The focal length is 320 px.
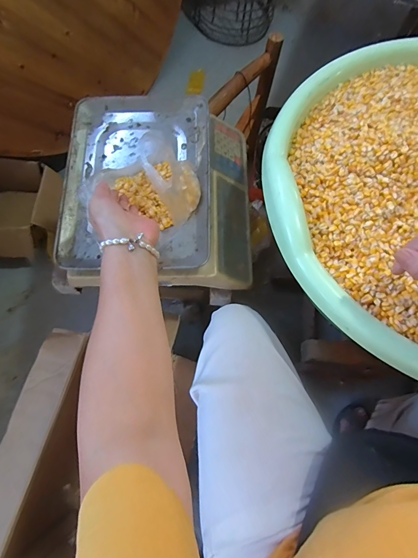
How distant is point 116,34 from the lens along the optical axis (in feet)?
3.334

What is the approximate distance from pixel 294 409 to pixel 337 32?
1.610 m

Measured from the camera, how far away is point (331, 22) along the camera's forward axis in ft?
4.458

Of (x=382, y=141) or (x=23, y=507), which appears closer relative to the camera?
(x=382, y=141)

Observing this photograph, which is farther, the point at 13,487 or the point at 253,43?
the point at 253,43

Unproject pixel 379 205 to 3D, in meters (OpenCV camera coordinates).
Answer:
(0.225, -0.097, 0.422)

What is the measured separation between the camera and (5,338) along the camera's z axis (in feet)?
3.006

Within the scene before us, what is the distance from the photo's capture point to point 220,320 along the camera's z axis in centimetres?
47.5

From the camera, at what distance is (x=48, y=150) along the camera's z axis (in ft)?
3.126

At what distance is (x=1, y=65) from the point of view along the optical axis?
75.9 cm

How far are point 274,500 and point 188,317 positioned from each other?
60.3 cm

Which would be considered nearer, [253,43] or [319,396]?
[319,396]

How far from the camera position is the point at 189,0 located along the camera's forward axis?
131.6 centimetres

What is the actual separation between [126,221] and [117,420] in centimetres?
20.7

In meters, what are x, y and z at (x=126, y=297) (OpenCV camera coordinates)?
(-0.081, 0.018, 0.314)

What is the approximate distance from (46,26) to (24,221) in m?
0.528

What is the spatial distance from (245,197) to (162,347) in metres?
0.398

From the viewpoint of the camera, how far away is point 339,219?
0.427 m

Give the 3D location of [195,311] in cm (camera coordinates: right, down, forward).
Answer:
(-3.9, 9.6, 94.3)

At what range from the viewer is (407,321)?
37.8 cm

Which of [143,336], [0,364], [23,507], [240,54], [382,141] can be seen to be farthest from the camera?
[240,54]

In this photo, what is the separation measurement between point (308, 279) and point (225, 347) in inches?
5.52

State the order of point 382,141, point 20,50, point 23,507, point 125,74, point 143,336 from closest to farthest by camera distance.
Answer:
1. point 143,336
2. point 382,141
3. point 23,507
4. point 20,50
5. point 125,74
